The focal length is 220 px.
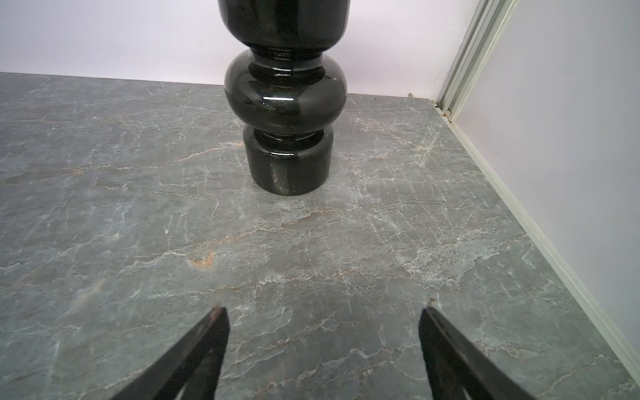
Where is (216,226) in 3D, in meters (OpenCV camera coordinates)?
(-0.096, 0.028, 0.206)

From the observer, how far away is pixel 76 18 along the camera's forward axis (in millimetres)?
324

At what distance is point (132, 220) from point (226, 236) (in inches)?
3.46

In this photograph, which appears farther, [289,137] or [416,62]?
[416,62]

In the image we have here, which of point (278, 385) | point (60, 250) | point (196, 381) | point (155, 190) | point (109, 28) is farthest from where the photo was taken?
point (109, 28)

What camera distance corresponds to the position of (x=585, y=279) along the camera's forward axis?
0.650 ft

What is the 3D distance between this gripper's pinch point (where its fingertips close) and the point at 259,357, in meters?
0.080

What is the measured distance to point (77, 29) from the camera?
1.091 feet

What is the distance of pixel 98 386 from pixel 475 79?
531 mm

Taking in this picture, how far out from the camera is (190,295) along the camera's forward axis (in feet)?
0.546

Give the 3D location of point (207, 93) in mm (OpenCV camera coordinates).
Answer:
(-186, -153, 365)

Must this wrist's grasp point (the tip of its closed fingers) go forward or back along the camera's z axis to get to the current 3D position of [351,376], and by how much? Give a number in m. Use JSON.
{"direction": "forward", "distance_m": 0.047}

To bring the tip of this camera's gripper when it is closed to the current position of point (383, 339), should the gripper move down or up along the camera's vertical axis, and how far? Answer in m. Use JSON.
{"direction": "down", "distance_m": 0.044}

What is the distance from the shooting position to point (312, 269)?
0.186 m

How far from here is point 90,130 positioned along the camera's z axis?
0.927ft

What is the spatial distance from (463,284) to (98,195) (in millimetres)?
346

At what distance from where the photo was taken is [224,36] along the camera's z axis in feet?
1.139

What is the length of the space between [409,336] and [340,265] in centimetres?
6.7

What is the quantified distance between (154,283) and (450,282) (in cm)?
23.6

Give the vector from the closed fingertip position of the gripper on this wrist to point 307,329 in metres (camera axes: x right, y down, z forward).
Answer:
(-0.010, 0.038, 0.062)

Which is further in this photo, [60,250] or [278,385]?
[60,250]

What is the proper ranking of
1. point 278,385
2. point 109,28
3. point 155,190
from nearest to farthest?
1. point 278,385
2. point 155,190
3. point 109,28

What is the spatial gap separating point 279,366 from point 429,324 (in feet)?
0.338

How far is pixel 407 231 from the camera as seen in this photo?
21.8cm

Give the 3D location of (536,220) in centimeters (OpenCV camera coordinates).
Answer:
(24.1, 2.7, 25.1)

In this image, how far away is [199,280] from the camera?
6.83 inches
